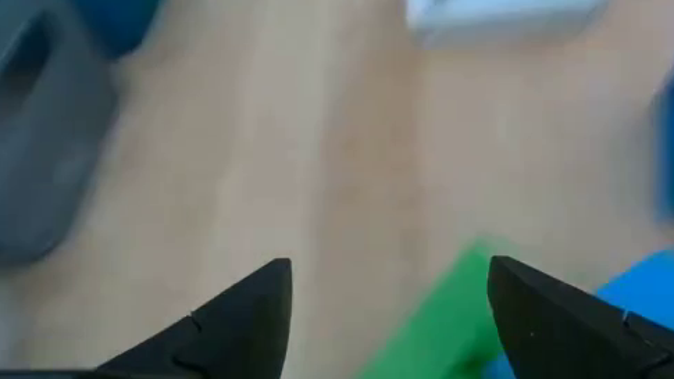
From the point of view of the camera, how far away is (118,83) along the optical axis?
9.73 inches

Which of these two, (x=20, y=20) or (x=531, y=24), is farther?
(x=531, y=24)

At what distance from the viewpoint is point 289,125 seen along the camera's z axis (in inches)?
8.81

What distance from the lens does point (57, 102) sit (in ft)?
0.663

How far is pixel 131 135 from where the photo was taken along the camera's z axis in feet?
0.794

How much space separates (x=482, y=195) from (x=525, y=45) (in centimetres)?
9.2

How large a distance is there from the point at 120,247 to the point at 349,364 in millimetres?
117

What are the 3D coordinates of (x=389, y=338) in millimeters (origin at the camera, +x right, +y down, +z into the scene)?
(19, 53, 160)

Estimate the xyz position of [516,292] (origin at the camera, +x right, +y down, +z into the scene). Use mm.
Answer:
(36, 21, 90)

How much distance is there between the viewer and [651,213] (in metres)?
0.166

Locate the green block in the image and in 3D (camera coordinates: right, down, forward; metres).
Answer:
(432, 342), at (0.033, 0.053, 0.154)

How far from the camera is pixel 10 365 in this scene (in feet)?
0.592

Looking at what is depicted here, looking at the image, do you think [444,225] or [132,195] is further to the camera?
[132,195]

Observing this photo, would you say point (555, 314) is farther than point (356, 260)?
No

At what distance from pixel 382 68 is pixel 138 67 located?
14.9cm

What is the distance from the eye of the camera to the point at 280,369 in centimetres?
9.4

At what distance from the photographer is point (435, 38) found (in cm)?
22.9

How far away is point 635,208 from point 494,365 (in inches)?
3.26
